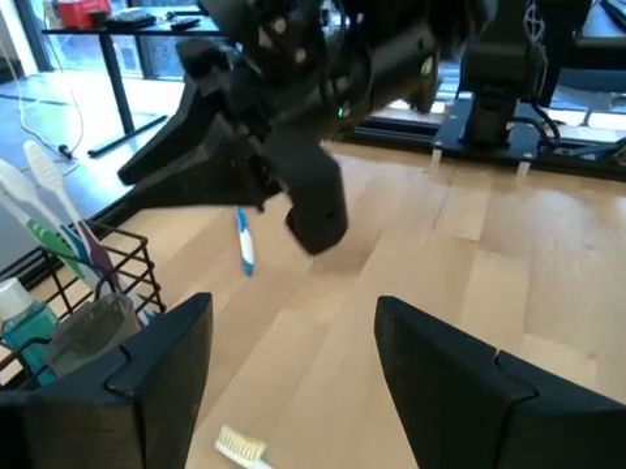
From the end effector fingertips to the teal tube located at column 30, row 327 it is 235 millimetres.
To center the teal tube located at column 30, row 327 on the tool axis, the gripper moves 159 millimetres left and 95 millimetres down.
